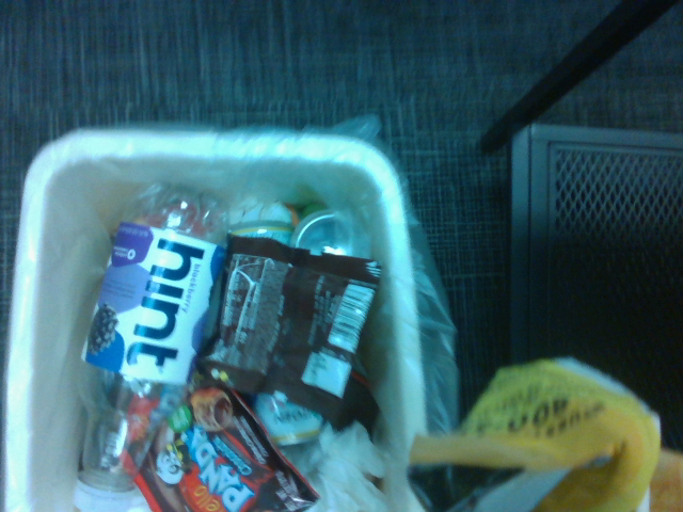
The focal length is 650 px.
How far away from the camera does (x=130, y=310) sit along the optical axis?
0.324m

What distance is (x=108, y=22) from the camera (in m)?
0.490

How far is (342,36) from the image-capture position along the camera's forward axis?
51.1 cm
